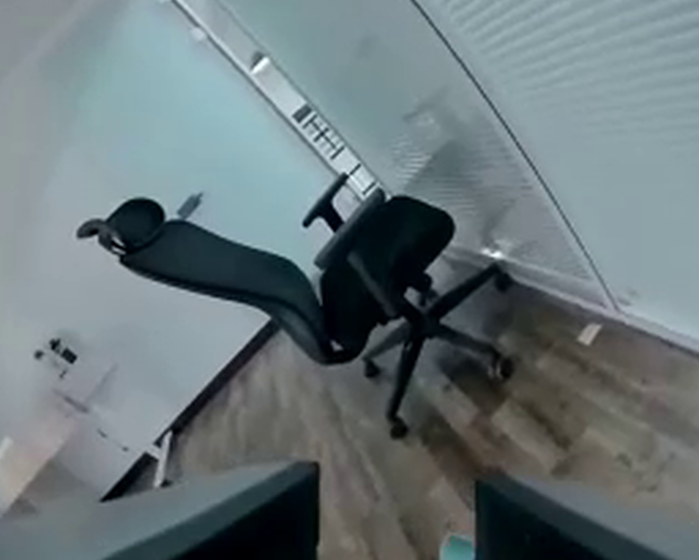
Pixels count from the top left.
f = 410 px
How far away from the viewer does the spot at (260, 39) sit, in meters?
Measured from the camera, the spot at (260, 39) is 1.490 meters away.

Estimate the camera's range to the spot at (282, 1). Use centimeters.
Measured from the camera, the spot at (282, 1) is 105.7 centimeters away.

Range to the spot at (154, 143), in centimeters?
From where the picture was taken, the spot at (154, 143) is about 235.4 centimeters away.

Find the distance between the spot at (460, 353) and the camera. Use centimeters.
The spot at (460, 353) lies at roughly 131.2 centimeters from the camera.

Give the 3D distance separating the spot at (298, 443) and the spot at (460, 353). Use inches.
The spot at (298, 443) and the spot at (460, 353) are 30.2 inches apart.

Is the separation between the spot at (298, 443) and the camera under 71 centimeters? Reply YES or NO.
NO

